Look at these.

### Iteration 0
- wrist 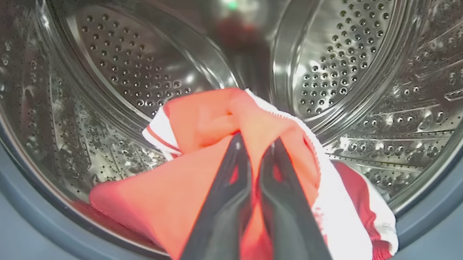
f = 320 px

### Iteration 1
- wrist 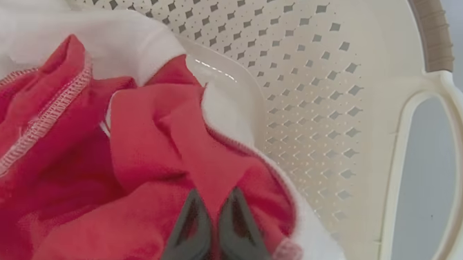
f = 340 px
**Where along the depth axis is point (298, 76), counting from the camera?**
8.3 in.

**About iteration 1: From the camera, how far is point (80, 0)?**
It's about 8.1 in away.

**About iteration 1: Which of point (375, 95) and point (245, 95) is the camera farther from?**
It would be point (245, 95).

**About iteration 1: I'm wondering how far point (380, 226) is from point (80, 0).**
Estimated: 8.4 in.

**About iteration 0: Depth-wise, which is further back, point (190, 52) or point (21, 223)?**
It would be point (190, 52).

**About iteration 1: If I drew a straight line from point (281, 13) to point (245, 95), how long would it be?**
~3.1 in

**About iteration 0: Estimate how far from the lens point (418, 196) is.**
Point (418, 196) sits about 8.8 in away.

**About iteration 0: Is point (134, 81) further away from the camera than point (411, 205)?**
yes

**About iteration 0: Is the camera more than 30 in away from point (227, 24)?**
no

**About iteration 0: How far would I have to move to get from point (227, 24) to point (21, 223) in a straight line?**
Just about 12.4 in.

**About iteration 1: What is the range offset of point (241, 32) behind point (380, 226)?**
Approximately 2.2 in.

